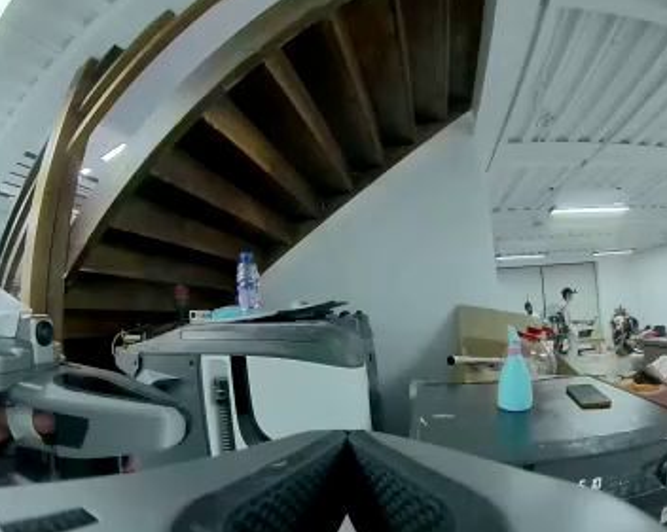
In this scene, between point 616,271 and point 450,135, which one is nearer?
point 450,135

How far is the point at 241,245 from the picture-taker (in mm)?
1861

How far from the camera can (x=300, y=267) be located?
200.5cm

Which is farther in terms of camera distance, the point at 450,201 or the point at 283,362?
the point at 450,201

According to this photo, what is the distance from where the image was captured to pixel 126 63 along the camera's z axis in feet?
3.236

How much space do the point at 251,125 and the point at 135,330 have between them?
1.243m

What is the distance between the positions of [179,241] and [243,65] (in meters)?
0.867

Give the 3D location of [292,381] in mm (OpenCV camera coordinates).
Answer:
(-94, 257, 606)

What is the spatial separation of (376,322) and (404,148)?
48.00 inches

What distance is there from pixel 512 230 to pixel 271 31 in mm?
4205

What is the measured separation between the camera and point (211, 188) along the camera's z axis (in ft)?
4.157

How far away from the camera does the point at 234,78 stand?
84.0 cm

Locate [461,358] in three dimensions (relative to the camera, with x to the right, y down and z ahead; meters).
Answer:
(0.492, 0.356, 1.000)

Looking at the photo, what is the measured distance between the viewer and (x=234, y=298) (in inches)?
82.79

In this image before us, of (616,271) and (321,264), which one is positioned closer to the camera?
(321,264)

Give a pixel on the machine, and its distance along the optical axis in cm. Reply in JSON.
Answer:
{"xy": [584, 442], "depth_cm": 32.9}

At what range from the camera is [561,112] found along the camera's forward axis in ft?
5.849

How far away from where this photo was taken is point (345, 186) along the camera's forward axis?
73.35 inches
